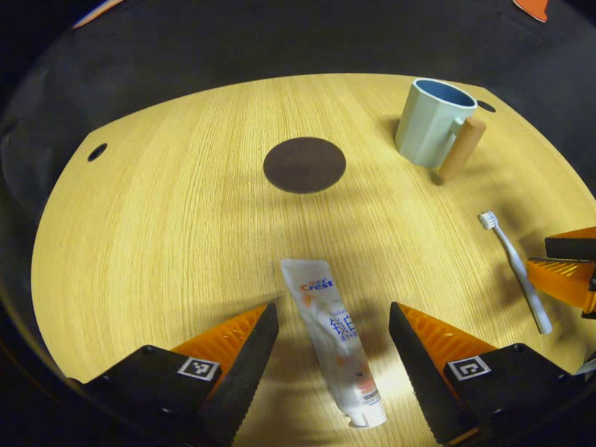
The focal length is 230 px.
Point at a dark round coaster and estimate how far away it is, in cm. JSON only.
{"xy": [304, 164], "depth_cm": 22.0}
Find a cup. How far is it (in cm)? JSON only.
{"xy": [440, 131], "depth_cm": 18.1}
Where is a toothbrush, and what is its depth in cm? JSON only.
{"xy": [489, 220], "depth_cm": 18.7}
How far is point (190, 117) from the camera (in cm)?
27.6
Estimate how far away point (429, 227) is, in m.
0.19
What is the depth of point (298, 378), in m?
0.12
